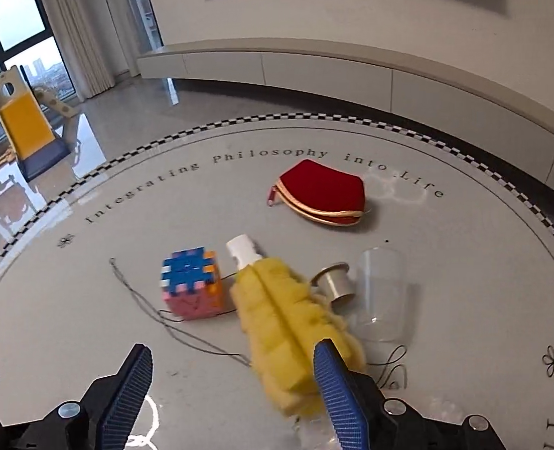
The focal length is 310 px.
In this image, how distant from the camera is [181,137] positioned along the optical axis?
46.5 cm

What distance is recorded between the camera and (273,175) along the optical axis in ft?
1.171

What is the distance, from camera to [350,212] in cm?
26.4

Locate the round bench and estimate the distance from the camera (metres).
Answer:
(484,244), 0.259 metres

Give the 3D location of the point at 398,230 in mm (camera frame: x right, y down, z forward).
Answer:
(115, 2, 279)

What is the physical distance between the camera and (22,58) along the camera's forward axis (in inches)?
80.35

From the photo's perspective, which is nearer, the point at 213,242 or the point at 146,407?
the point at 146,407

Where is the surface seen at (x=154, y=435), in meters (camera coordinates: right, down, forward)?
(-0.077, 0.136, 0.155)

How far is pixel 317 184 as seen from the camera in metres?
0.287

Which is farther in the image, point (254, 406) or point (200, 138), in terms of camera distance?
point (200, 138)

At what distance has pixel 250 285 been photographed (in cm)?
18.6

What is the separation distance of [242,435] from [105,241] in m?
0.251

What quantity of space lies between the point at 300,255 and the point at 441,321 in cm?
13.0

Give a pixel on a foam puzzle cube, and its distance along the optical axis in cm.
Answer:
[189,291], 19.8 cm

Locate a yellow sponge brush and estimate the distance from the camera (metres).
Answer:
[283,329], 0.151 metres

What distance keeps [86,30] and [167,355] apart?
3550 millimetres

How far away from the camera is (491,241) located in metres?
0.261

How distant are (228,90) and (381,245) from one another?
6.533 ft

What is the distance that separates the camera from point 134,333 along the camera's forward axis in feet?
0.708

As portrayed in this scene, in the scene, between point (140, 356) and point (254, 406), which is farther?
point (254, 406)
